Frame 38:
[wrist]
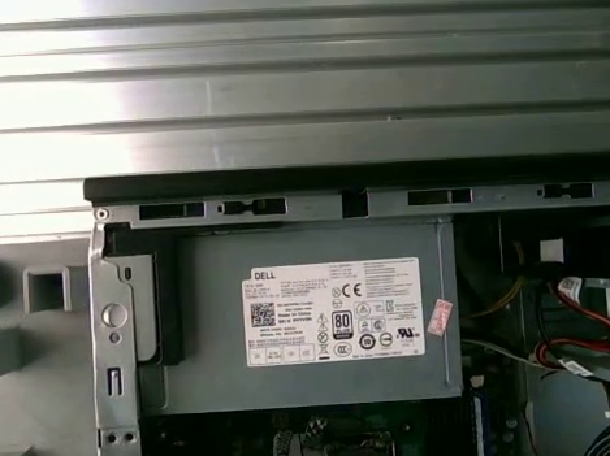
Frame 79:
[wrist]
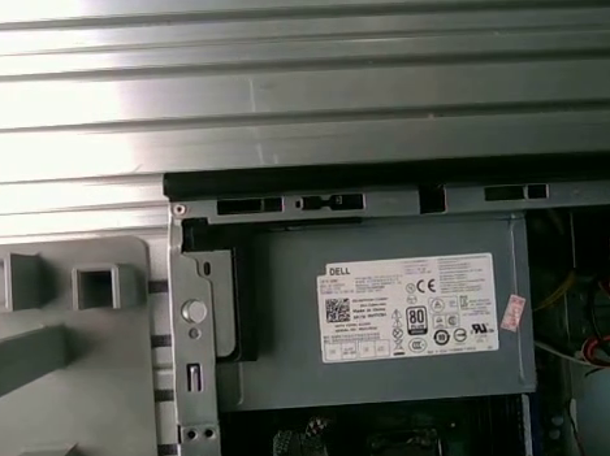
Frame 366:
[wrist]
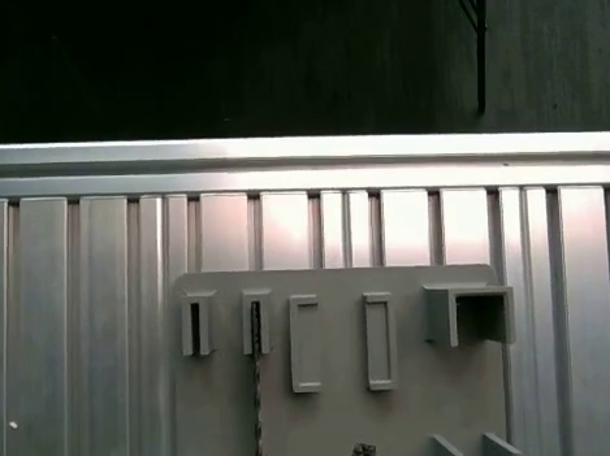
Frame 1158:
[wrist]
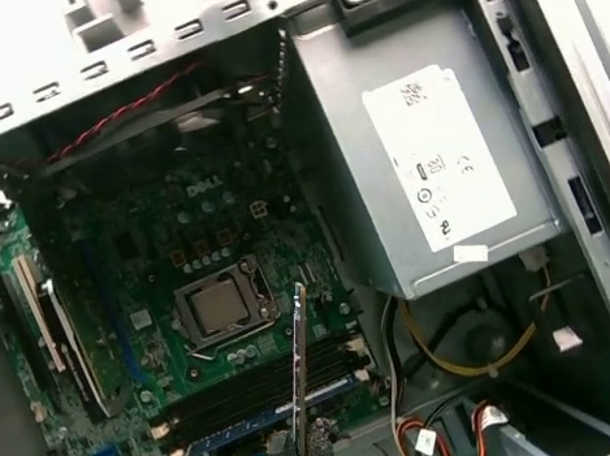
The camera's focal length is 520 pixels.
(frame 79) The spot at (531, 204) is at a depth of 22.4 centimeters.
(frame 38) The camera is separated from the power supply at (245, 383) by 21.7 centimeters.
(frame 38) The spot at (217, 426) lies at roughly 34.9 centimeters from the camera.
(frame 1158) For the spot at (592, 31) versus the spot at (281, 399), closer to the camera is the spot at (592, 31).
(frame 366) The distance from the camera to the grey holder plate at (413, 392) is 32.8 centimeters.
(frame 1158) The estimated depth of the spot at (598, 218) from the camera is 23.4 centimeters.
